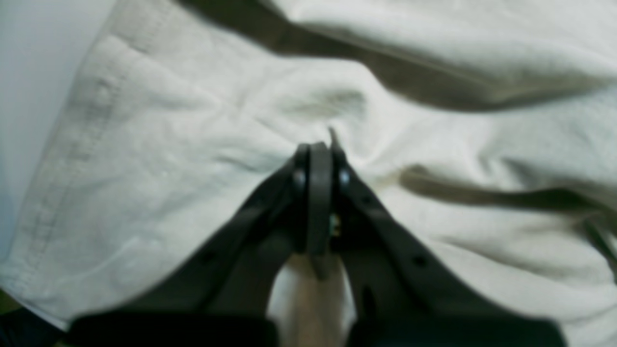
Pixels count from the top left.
Now determine: the spot at [319, 185] or the spot at [499, 241], which is farther from the camera?
(1) the spot at [319, 185]
(2) the spot at [499, 241]
2
What's the spatial distance between the spot at [499, 241] and the t-shirt at pixel [168, 145]?
(1) 32.5 cm
(2) 16.9 cm
2
Quick check: how far is the spot at [218, 48] from the spot at [361, 90]?
(1) 6.9 cm
(2) 12.4 cm
(3) 22.2 cm
1
Give me the range from the camera to the t-shirt at pixel [168, 145].
(1) 12.2 cm
(2) 7.9 cm
(3) 19.0 cm
1
